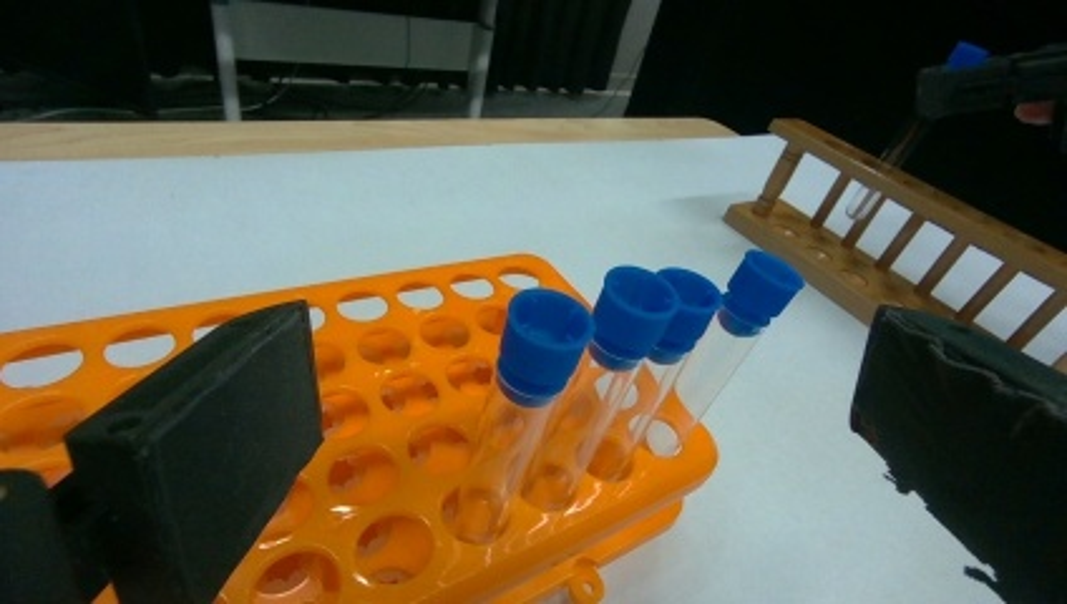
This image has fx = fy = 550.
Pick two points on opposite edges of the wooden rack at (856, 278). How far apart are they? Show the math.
Real span: about 9.2 cm
Opposite edges: (863, 321), (932, 187)
Span in the image = sqrt((932 - 863)^2 + (321 - 187)^2) = 151 px
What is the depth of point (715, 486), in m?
0.230
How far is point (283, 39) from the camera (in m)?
1.502
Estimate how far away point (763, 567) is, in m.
0.205
